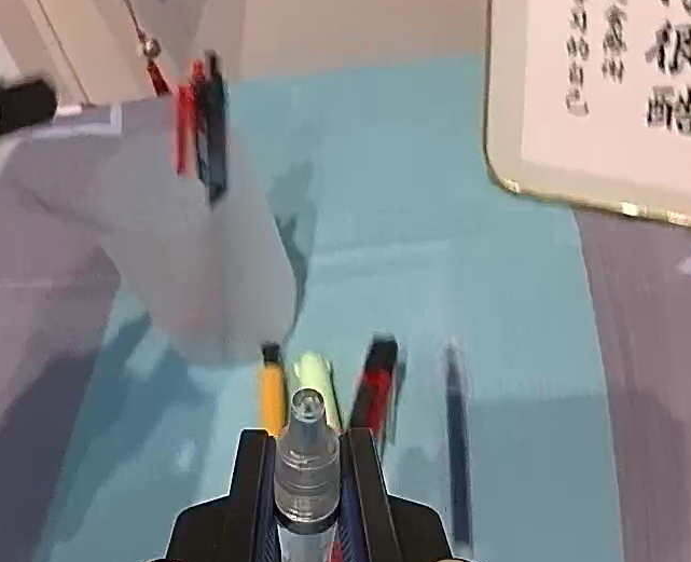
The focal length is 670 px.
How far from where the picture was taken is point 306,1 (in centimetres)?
64.7

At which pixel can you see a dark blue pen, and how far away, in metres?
[457,447], 0.267 metres

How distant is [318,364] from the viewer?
0.987 feet

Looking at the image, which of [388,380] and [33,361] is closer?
[388,380]

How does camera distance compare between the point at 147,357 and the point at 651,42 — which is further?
the point at 147,357

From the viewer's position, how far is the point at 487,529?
241 millimetres

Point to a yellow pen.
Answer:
[270, 388]

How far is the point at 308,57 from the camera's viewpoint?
0.701m

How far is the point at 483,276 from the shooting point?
1.058ft

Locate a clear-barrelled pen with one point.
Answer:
(305,511)

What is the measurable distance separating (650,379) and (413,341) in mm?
110

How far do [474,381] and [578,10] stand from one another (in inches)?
7.36

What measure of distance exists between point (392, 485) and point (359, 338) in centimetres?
7.8

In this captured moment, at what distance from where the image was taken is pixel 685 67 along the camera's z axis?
11.11 inches

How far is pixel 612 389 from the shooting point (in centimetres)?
26.8

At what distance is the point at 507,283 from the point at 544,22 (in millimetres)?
133

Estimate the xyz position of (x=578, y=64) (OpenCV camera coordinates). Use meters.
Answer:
(0.118, -0.108, 0.308)

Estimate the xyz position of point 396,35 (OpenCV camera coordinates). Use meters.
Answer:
(0.055, -0.257, 0.664)

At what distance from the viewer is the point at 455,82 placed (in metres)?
0.438

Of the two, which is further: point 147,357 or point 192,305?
point 147,357

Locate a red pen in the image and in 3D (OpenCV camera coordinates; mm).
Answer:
(372,388), at (11, 44, 272)
